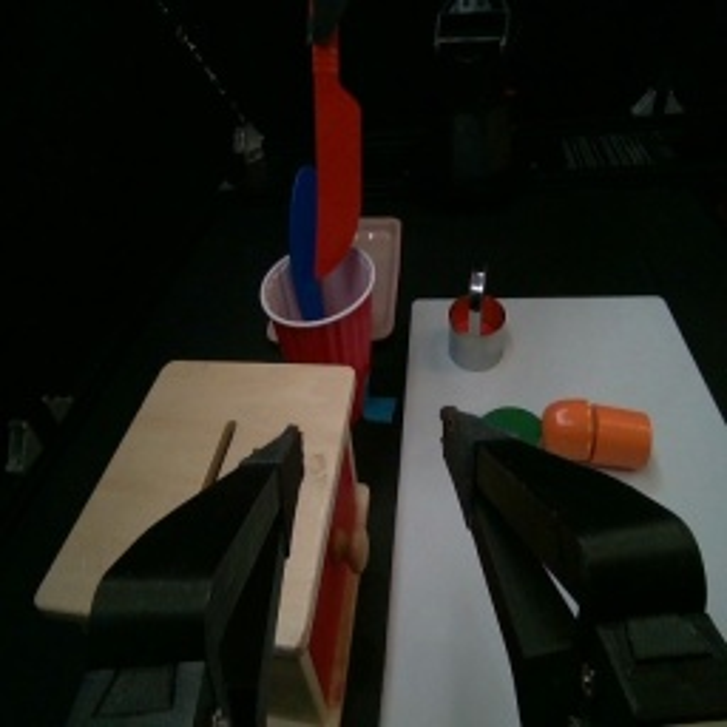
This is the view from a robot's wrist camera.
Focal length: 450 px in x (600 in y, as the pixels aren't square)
Prompt: Answer this for the image: the spot at pixel (x=350, y=333) closer to the camera than the spot at pixel (x=115, y=484)?
Response: No.

Prompt: Compare the depth of the spot at pixel (x=668, y=396) and the spot at pixel (x=492, y=245); which is closer to the camera? Reply in plain English.
Response: Between the spot at pixel (x=668, y=396) and the spot at pixel (x=492, y=245), the one more in the foreground is the spot at pixel (x=668, y=396).

Prompt: Which object lies further away from the lens, the spot at pixel (x=603, y=262) or the spot at pixel (x=498, y=398)? Reply in plain English.
Response: Ranking the spot at pixel (x=603, y=262) and the spot at pixel (x=498, y=398) by depth, the farther comes out as the spot at pixel (x=603, y=262).

Prompt: Camera distance of the spot at pixel (x=163, y=305)? A rough figure will do. Reply in plain English.
Response: In this image, the depth of the spot at pixel (x=163, y=305) is roughly 0.55 meters.

Prompt: Give the 3D distance separating the spot at pixel (x=603, y=262) and the spot at pixel (x=350, y=333). A rough figure will do. Reply in plain English.
Response: The estimated distance from the spot at pixel (x=350, y=333) to the spot at pixel (x=603, y=262) is 0.31 meters.

Prompt: how far between the spot at pixel (x=115, y=484) and the spot at pixel (x=163, y=305)
A rough figure will do. Reply in plain English.
Response: Measured point to point, the spot at pixel (x=115, y=484) and the spot at pixel (x=163, y=305) are 0.33 meters apart.

Prompt: How long would a straight line from the spot at pixel (x=492, y=245) to the spot at pixel (x=668, y=396) be? A rough figure will do. Reply in plain English.
Response: The distance from the spot at pixel (x=492, y=245) to the spot at pixel (x=668, y=396) is 0.23 meters.

